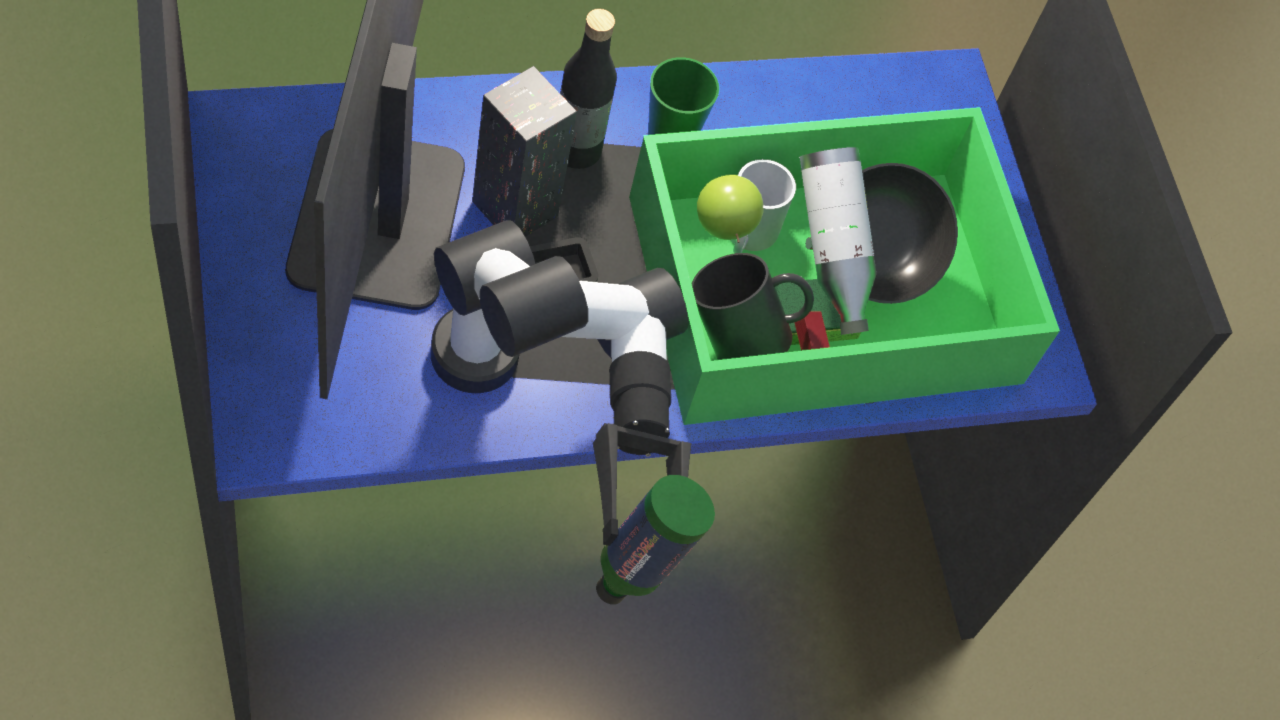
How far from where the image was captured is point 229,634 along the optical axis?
2169 mm

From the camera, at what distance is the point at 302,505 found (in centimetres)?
266.6

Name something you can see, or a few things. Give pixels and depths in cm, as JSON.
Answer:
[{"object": "monitor", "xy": [354, 182], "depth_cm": 170.5}, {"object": "bottle", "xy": [590, 89], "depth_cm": 197.7}]

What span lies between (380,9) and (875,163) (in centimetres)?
69.1

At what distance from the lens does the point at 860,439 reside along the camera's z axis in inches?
112.37

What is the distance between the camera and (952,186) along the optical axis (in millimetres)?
2150

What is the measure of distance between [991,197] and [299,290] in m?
0.78

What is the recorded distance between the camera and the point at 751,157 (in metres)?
2.05

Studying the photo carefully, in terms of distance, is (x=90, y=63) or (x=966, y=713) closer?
(x=966, y=713)

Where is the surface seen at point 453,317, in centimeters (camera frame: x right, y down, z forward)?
(-19.4, -4.4, 187.5)

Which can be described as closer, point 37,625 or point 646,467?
point 37,625

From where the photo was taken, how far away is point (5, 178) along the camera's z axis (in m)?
2.87

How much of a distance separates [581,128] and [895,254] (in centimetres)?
38.4

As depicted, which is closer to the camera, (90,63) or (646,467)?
(646,467)

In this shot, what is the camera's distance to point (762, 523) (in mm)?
2758

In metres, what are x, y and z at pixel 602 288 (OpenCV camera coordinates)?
(-0.037, -0.071, 1.779)

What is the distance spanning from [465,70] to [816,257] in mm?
1319

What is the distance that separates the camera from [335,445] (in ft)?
6.19
